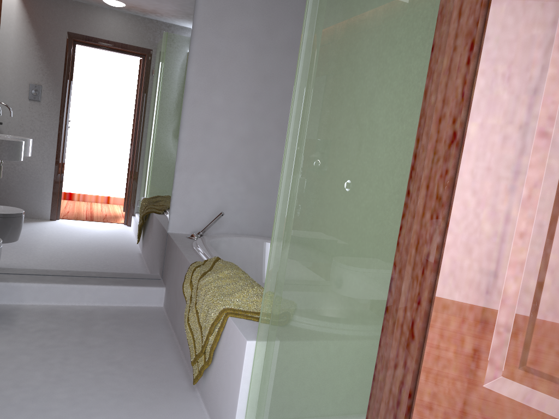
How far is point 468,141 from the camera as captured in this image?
2.10 ft

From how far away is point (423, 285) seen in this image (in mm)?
722

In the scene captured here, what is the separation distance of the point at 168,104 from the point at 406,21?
89.8 inches

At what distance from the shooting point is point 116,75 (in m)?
2.95

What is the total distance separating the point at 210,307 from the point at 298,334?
662 millimetres

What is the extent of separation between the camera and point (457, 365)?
0.65m

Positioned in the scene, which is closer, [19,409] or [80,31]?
[19,409]

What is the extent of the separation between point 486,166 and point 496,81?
0.36 ft

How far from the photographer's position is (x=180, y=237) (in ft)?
10.3

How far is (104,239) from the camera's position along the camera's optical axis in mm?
3078

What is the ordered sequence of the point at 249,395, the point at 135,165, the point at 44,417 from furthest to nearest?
the point at 135,165
the point at 44,417
the point at 249,395

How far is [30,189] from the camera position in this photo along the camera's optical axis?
288 centimetres

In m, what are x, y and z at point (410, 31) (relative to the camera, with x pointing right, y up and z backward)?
(0.28, 0.38, -1.03)

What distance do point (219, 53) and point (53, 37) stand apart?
99cm

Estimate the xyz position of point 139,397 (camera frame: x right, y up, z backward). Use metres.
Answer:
(-0.58, -0.78, -2.01)

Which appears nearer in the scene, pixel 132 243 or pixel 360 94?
pixel 360 94

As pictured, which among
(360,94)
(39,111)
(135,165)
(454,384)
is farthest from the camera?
(135,165)

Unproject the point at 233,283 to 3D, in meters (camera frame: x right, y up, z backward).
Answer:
(-0.20, -0.32, -2.06)

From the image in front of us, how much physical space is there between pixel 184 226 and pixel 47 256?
857 mm

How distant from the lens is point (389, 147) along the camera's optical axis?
41.8 inches

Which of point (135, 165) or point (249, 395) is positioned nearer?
point (249, 395)

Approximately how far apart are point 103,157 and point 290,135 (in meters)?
1.85

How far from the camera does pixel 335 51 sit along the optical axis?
1345 mm
